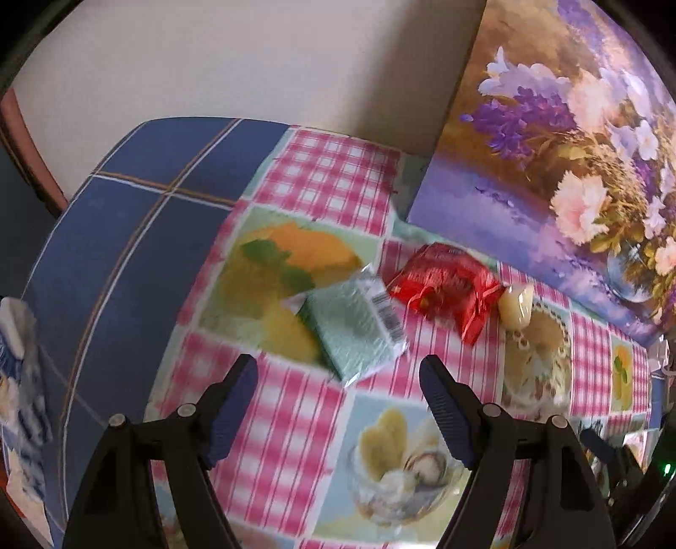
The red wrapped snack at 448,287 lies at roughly 0.161 meters from the camera.
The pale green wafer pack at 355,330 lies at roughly 0.154 meters from the camera.
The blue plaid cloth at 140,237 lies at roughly 0.193 meters from the camera.
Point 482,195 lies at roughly 0.181 meters from the camera.
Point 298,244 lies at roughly 0.204 meters from the camera.
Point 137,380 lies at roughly 0.146 meters from the camera.
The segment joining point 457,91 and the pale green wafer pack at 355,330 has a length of 0.180 meters.
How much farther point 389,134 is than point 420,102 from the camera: 0.042 meters.
